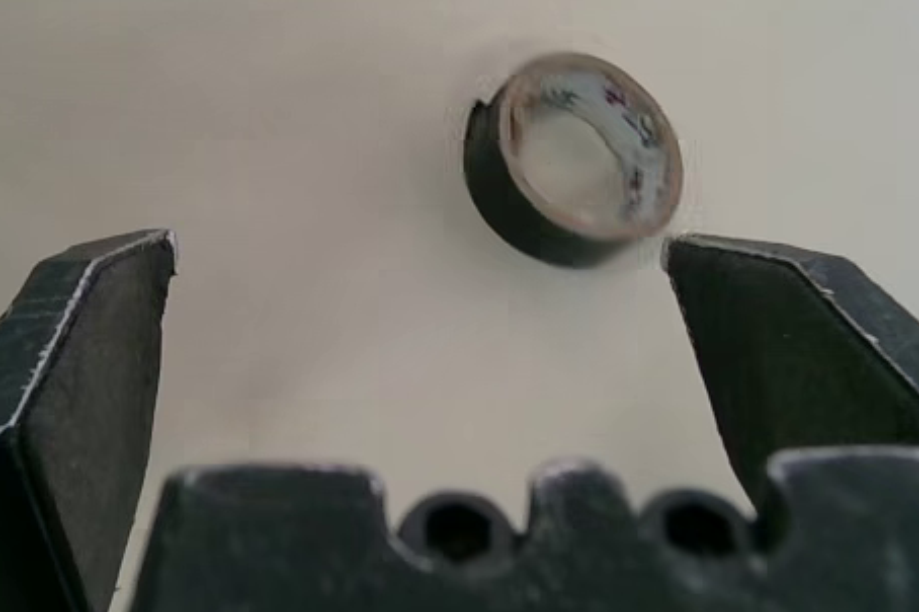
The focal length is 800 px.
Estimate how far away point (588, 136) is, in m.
0.215
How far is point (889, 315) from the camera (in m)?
0.069
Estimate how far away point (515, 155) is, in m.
0.189
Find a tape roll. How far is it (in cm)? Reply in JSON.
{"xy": [569, 232], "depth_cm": 18.5}
